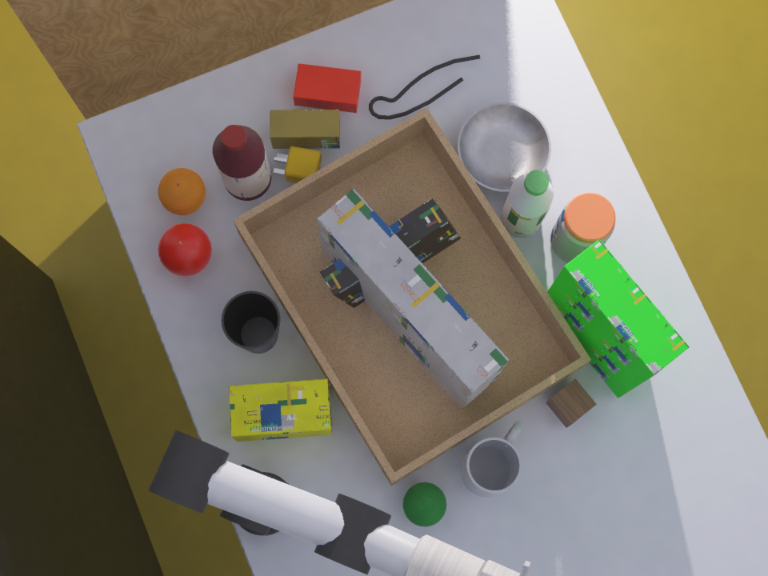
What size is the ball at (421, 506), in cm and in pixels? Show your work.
Physical size ≈ 5.5 cm
Edges: (409, 519), (439, 489)
Size in the image = sqrt((439 - 409)^2 + (519 - 489)^2) = 42 px
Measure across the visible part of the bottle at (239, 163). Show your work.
Physical size ≈ 6.4 cm
Edges: (219, 171), (265, 153)
Size in the image = sqrt((265 - 219)^2 + (171 - 153)^2) = 49 px
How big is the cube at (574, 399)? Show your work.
Physical size ≈ 5.0 cm
Edges: (556, 415), (585, 391)
Size in the image = sqrt((585 - 556)^2 + (415 - 391)^2) = 38 px
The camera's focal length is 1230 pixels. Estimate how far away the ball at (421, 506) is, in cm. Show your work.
Distance = focal length * physical size / size in the image = 1230 * 5.5 / 42 = 161.1 cm
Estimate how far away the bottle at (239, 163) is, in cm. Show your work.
Distance = focal length * physical size / size in the image = 1230 * 6.4 / 49 = 160.7 cm
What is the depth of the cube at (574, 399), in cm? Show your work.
Distance = focal length * physical size / size in the image = 1230 * 5.0 / 38 = 161.8 cm
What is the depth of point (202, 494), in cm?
123.4
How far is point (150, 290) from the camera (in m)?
1.666
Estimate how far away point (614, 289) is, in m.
1.449
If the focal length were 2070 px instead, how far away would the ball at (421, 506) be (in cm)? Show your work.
Distance = focal length * physical size / size in the image = 2070 * 5.5 / 42 = 271.1 cm
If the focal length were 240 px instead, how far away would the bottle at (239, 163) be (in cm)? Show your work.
Distance = focal length * physical size / size in the image = 240 * 6.4 / 49 = 31.3 cm
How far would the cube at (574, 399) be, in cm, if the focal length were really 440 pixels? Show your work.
Distance = focal length * physical size / size in the image = 440 * 5.0 / 38 = 57.9 cm
